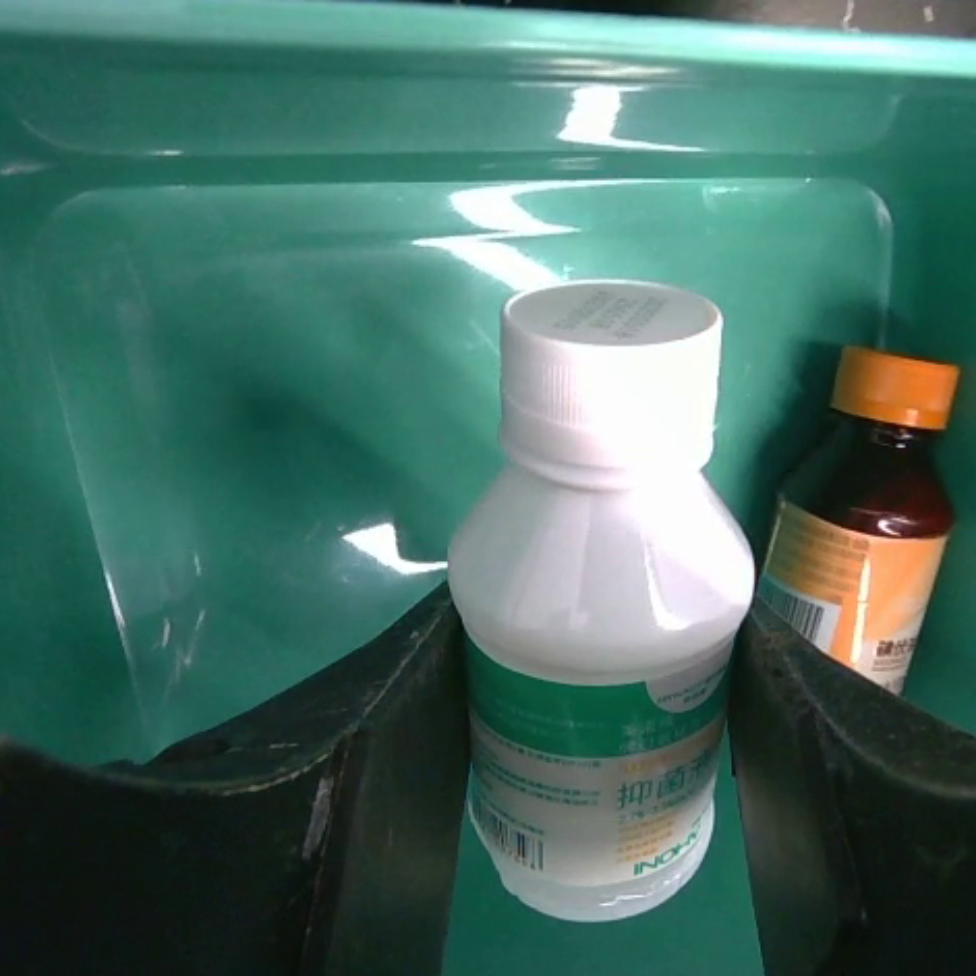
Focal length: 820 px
(1) Tell me the distance between the camera and the orange cap. Answer in inches. Answer in JSON.
Solution: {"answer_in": 7.6}
(2) What's the minimum gripper opening that fits around the orange cap (inches)? Answer in JSON.
Solution: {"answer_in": 0.6}
(3) Determine the physical width of the white pill bottle. Answer in inches. Answer in JSON.
Solution: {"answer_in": 1.6}
(4) Figure out the length of the orange cap. Answer in inches. Answer in JSON.
Solution: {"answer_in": 1.0}
